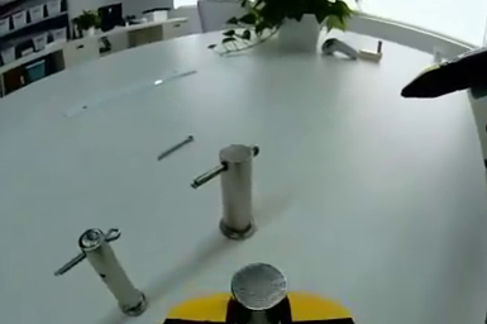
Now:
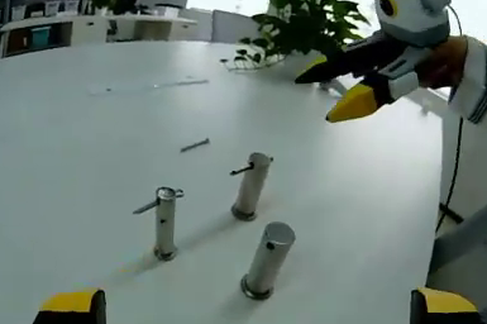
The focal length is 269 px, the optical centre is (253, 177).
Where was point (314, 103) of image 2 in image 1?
[320, 69]
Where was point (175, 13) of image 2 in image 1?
[164, 15]
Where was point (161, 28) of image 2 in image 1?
[152, 33]
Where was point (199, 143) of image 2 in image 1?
[180, 144]
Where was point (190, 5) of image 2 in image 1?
[177, 4]
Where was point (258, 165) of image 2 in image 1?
[233, 163]
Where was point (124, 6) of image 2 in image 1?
[111, 22]
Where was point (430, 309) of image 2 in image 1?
on the gripper
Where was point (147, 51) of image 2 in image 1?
[132, 57]
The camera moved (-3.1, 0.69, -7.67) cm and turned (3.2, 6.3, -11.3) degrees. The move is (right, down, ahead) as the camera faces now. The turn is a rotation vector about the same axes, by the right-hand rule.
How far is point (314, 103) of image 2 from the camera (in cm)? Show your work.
Match in image 1: (320, 69)
Lens distortion: too large to triangulate
Estimated depth ≈ 70.1 cm
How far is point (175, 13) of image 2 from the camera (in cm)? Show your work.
Match in image 1: (164, 15)
Lens distortion: too large to triangulate
Estimated depth ≈ 331.3 cm
